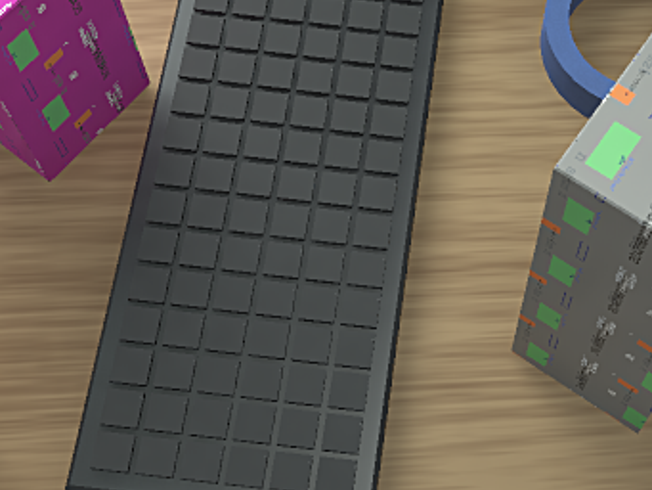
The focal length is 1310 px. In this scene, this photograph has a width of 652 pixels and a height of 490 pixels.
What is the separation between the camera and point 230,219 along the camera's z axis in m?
0.607

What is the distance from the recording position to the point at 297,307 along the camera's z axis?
59.2cm

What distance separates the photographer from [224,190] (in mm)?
612

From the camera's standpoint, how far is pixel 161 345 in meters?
0.589

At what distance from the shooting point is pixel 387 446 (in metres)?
0.579

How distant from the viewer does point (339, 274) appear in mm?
593
